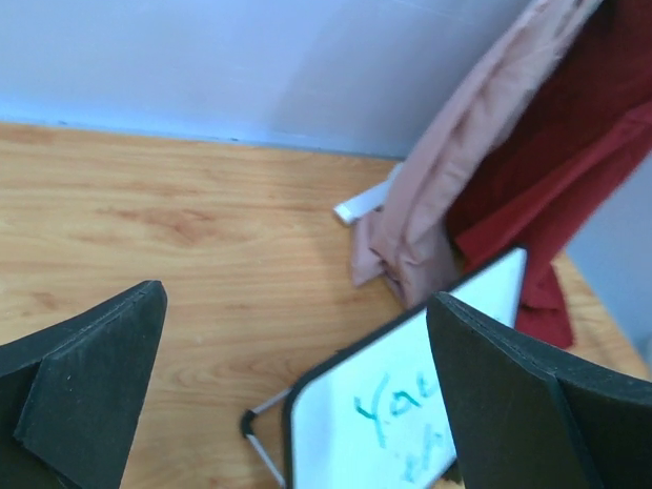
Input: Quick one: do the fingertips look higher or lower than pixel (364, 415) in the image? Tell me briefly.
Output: The fingertips are higher in the image.
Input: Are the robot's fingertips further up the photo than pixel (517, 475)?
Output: Yes.
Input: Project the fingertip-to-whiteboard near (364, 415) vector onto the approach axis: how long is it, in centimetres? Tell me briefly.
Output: 2.1 centimetres along the approach axis.
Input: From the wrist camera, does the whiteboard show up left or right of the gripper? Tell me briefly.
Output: Confirmed: right.
